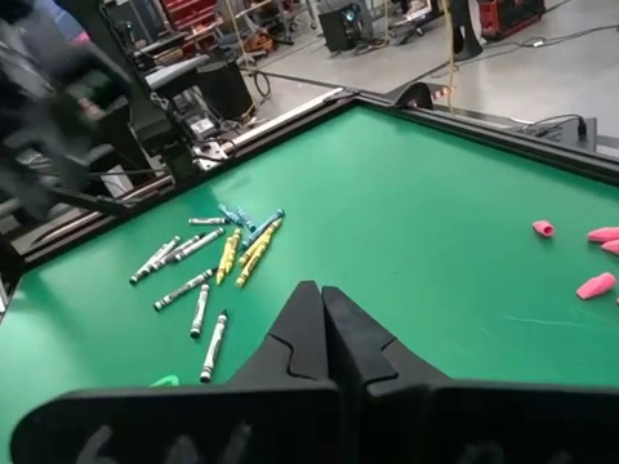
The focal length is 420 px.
[request] Tell me the distance from the viewpoint to the spot at (382, 311). (Unit: cm) Round it. Don't use digits.
[reply] Thirty-eight centimetres.
[request] What's the z-distance of the spot at (386, 201) from the camera? (Unit: cm) Round it. Don't use digits.
[reply] Fifty-three centimetres.
[request] So how far is the spot at (485, 248) from the spot at (559, 373)? (Unit: cm) Round it. Don't use digits.
[reply] Fourteen centimetres.
[request] Say the depth of the spot at (559, 373). (Unit: cm) Round it. Don't use digits.
[reply] Twenty-eight centimetres.
[request] Between the spot at (538, 23) and the spot at (485, 248), which is at greater depth?
[reply] The spot at (538, 23).
[request] depth of the spot at (515, 97)
(Unit: cm) Round it. Don't use digits.
[reply] Two hundred seventy-eight centimetres.
[request] How far away does the spot at (507, 119) sit from the point where this was shot? (Unit: cm) Round it. Don't use digits.
[reply] Two hundred fifty-eight centimetres.
[request] What's the distance between the spot at (386, 201) and the spot at (538, 23)? (Unit: cm) Round it. Don't use digits.
[reply] Four hundred sixteen centimetres.
